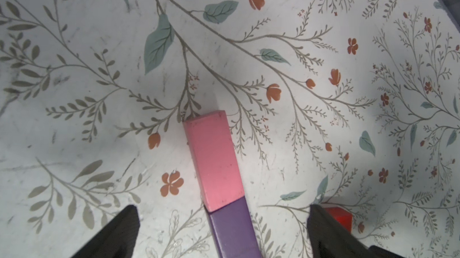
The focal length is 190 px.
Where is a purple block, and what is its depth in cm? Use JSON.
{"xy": [234, 235], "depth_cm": 13.4}
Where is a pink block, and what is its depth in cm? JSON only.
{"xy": [207, 129], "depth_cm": 12.7}
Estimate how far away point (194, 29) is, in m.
0.139
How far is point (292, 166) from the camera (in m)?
0.171
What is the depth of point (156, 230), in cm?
13.0
